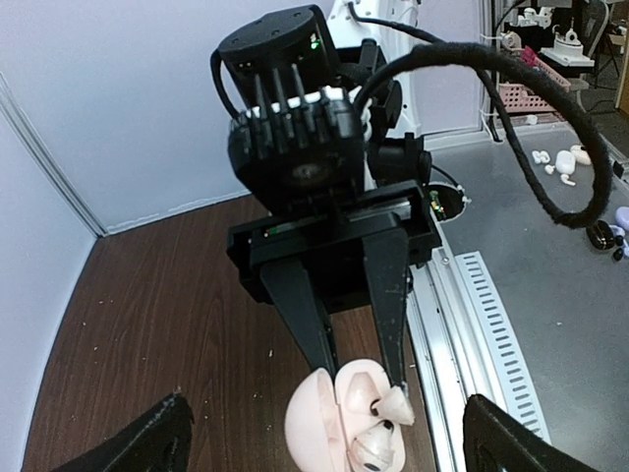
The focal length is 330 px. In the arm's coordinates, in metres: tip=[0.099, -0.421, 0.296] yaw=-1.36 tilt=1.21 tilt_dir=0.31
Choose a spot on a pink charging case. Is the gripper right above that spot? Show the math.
Pink charging case: at (328, 413)
Going straight down, the gripper lands at: (333, 424)
Error right in the picture: about -0.002 m
Error up in the picture: about 0.004 m
Picture right, in the arm's axes = (cos(yaw), sin(yaw)) = (cos(-1.36), sin(-1.36)) = (0.209, -0.978)
Picture up, in the arm's axes = (-sin(yaw), cos(yaw)) = (0.978, 0.209)
Move = error right * picture right + error up * picture up = -0.002 * (0.209, -0.978) + 0.004 * (0.978, 0.209) = (0.003, 0.003) m
Goal = tip + move = (0.099, -0.421) + (0.003, 0.003) = (0.102, -0.418) m
Length of the move = sqrt(0.003^2 + 0.003^2) = 0.004 m
Lined up (within 0.02 m)? 0.004 < 0.02, so yes
